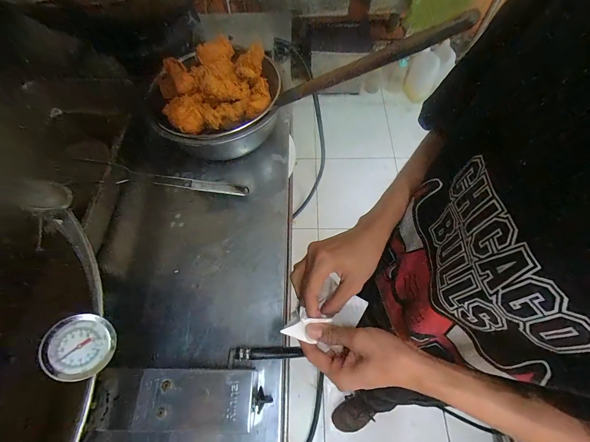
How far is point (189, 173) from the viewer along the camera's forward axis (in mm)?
733

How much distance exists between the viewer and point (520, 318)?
21.1 cm

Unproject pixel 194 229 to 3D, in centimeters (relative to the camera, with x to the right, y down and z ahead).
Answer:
(-24.3, 1.9, 68.3)

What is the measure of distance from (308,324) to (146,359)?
365mm

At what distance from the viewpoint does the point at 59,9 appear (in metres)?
0.438

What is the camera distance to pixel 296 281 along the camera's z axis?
34.6 centimetres

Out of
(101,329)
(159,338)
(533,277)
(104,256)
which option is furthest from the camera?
(104,256)

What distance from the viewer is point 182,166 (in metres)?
0.709

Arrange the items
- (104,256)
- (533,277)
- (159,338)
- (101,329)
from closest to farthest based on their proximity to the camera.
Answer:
(533,277), (101,329), (159,338), (104,256)

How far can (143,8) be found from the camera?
18.78 inches

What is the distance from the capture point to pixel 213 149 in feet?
2.259

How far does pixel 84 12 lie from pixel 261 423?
2.402 feet

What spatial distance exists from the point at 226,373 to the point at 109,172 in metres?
0.480

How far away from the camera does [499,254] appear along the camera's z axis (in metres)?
0.220

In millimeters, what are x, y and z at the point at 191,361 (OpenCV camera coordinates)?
(-192, 260, 525)

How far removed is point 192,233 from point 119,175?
0.652ft

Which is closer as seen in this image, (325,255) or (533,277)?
(533,277)

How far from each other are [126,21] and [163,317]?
1.809 ft

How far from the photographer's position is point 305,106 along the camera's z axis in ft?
2.147

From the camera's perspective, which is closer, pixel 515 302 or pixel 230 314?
pixel 515 302

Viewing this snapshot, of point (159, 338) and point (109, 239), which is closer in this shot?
point (159, 338)

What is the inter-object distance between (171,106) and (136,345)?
0.506 metres

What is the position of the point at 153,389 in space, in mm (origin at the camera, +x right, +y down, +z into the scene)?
(-222, 262, 443)
